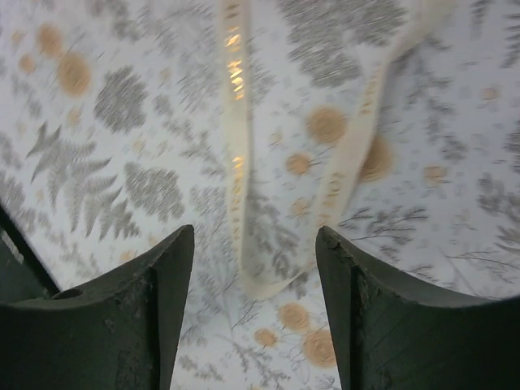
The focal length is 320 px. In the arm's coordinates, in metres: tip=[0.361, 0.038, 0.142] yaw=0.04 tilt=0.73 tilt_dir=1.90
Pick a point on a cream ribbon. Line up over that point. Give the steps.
Cream ribbon: at (338, 182)
Going straight down, the gripper lands at: (293, 188)
Error right in the image ≈ 0.037 m
Error up in the image ≈ 0.007 m
Image right, in the arm's axes = (cos(yaw), sin(yaw)) = (cos(0.04), sin(0.04)) = (0.999, 0.040)
Image up, in the arm's axes = (-sin(yaw), cos(yaw)) = (-0.040, 0.999)
Move = error right × image right + error up × image up = 0.037 × (0.999, 0.040) + 0.007 × (-0.040, 0.999) = (0.037, 0.008) m
New position = tip + move = (0.361, 0.038) + (0.037, 0.008) = (0.398, 0.046) m
Distance to move = √(0.037² + 0.008²) = 0.038 m
Lined up before the move (within 0.02 m)? 0.038 ≥ 0.02, so no
